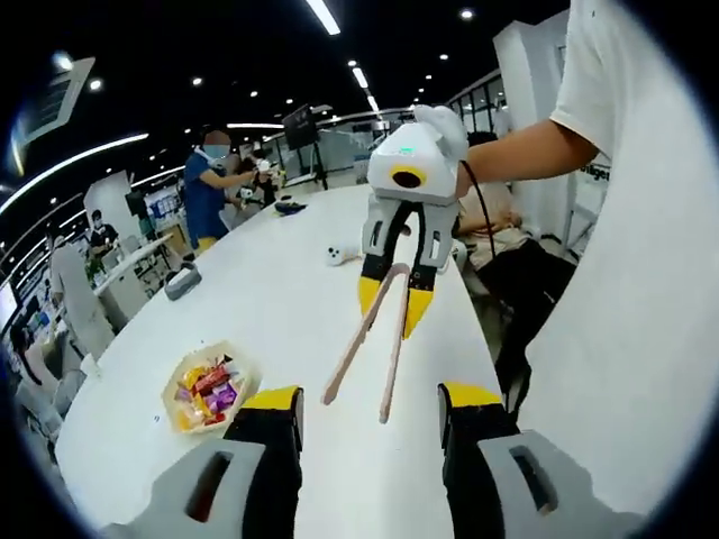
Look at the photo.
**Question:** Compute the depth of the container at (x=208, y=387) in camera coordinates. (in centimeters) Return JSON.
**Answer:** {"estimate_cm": 31.1}

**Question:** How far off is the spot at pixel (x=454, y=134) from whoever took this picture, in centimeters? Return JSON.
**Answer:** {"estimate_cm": 15.2}

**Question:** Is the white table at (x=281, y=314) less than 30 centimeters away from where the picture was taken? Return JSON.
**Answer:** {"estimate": false}

